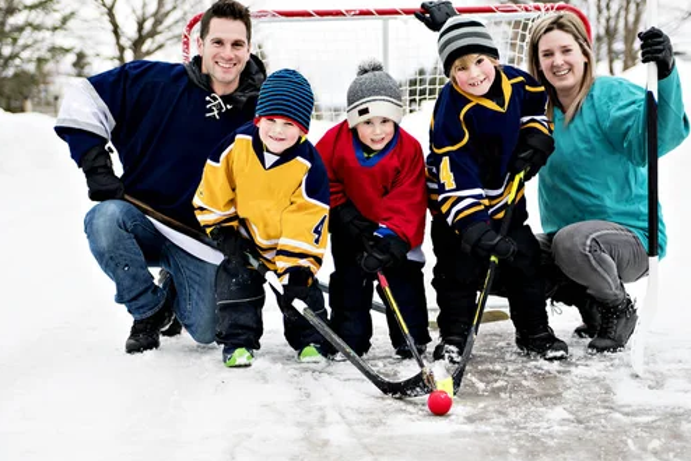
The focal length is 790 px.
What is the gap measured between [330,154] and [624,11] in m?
14.8

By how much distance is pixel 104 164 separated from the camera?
2.97 m

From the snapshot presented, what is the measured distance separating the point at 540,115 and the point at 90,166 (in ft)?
5.56

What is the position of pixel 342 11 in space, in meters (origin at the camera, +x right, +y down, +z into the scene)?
(-0.02, -1.09, 3.91)

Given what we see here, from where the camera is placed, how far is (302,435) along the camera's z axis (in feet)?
6.86

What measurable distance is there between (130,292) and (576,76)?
1916 millimetres

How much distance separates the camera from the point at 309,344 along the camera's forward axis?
9.67 ft

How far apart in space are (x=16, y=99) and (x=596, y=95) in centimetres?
2279

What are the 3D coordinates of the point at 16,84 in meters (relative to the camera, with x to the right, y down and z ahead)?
(-9.14, -4.06, 21.99)

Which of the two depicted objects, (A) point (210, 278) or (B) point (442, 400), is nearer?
(B) point (442, 400)

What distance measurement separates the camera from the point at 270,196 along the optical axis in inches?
109

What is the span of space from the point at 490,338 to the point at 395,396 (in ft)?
3.03

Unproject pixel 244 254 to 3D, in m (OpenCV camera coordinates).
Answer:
(-0.36, 0.09, 2.82)

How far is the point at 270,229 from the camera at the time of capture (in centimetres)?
281

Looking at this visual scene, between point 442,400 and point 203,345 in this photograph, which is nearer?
point 442,400

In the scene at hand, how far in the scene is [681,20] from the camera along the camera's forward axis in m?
17.0

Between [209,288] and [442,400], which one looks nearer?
[442,400]

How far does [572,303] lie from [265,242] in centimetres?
132

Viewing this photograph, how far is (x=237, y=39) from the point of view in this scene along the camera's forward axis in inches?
122

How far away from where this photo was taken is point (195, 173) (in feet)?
10.3

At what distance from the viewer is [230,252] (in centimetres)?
280
